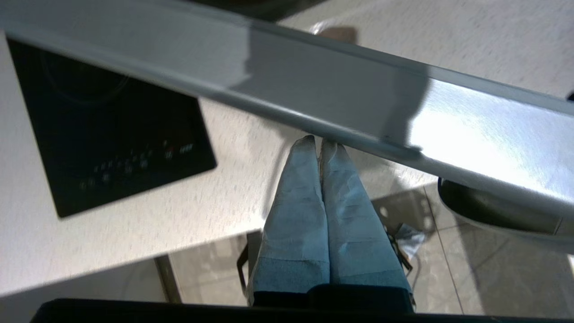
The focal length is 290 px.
Report the depth difference of the spot at pixel <484, 289> with respect to the spot at pixel <541, 80>.
[A] 167 mm [B] 720 mm [C] 346 mm
Answer:
B
Report the depth difference of the spot at pixel <511, 251> with respect to the spot at pixel <189, 107>.
[A] 603 mm [B] 874 mm [C] 1267 mm [D] 1835 mm
Answer:
A
Report the depth difference of the spot at pixel <115, 174> with respect to the spot at pixel <501, 42>.
[A] 111 mm [B] 73 mm
Answer:
A
Distance of the spot at pixel <15, 239> from the lens?
[A] 1020 mm [B] 504 mm [C] 249 mm
Answer:
B
Tell me how far it is between the spot at pixel <541, 80> and the spot at pixel <115, 174>.
[A] 589 mm [B] 313 mm
Answer:
A
Distance of the spot at pixel <501, 42> relative to the spot at pixel <484, 289>?
[A] 1052 mm [B] 151 mm [C] 551 mm [D] 289 mm
Answer:
A
